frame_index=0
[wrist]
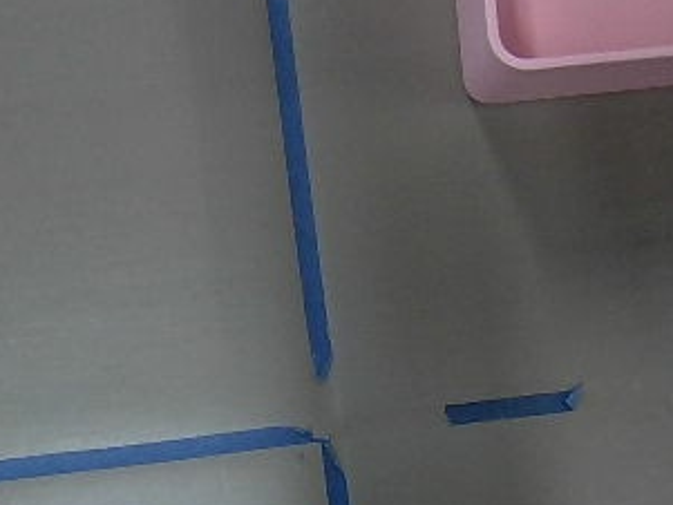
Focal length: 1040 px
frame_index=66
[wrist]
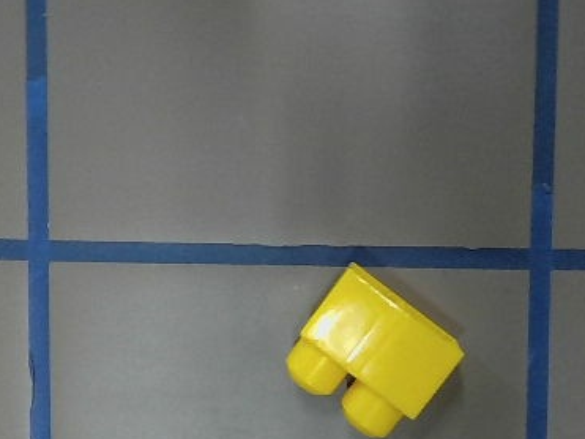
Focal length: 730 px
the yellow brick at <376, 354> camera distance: 0.315 m
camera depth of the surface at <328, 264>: 0.349 m
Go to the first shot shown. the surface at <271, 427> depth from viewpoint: 0.490 m
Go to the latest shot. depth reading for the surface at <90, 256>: 0.361 m
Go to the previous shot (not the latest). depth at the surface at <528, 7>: 0.507 m
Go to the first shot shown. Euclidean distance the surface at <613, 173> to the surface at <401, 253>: 0.107 m
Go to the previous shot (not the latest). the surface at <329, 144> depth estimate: 0.502 m
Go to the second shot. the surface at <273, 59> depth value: 0.351 m
